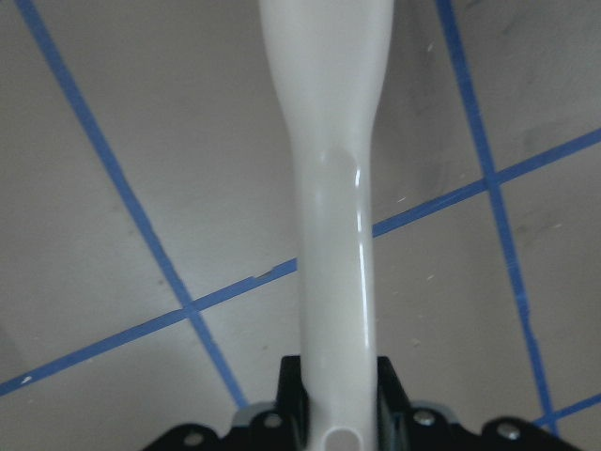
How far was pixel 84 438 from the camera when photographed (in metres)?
0.362

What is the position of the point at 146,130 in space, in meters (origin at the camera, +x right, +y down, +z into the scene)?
(-0.103, -0.065, 0.290)

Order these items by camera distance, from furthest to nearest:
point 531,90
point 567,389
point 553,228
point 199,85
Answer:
point 567,389 → point 553,228 → point 531,90 → point 199,85

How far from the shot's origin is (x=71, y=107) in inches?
11.08

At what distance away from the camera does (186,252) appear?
0.319 metres

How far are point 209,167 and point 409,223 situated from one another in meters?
0.152

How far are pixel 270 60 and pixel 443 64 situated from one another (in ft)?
0.661

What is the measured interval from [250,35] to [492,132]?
0.593 ft

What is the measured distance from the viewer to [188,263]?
0.322 m

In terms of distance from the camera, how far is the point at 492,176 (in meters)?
0.321

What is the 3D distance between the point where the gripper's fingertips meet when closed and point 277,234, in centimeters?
17.1

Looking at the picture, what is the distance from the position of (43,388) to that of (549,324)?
1.371ft

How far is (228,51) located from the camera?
279mm

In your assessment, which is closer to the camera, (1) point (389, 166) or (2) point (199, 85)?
(2) point (199, 85)

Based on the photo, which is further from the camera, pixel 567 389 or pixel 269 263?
pixel 567 389

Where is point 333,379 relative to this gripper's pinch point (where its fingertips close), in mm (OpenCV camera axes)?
(-3, -12, -30)

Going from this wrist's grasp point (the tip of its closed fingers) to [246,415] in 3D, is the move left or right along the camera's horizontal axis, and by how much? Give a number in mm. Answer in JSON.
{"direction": "left", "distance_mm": 27}

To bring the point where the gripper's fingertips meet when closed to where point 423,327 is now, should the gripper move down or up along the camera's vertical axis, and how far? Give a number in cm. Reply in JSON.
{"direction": "down", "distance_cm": 2.4}

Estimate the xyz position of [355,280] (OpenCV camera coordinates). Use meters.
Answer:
(0.016, 0.016, 0.129)

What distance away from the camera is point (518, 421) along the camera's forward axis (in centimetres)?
10.6

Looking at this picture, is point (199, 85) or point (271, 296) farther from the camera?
point (271, 296)

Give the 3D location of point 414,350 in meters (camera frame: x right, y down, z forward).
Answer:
(0.094, 0.103, 0.364)

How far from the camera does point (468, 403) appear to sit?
38.6cm

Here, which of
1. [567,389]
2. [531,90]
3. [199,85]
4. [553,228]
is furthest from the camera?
[567,389]

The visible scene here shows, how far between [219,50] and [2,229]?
19.5 centimetres

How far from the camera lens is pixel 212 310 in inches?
13.22

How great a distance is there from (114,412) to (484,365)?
12.33 inches
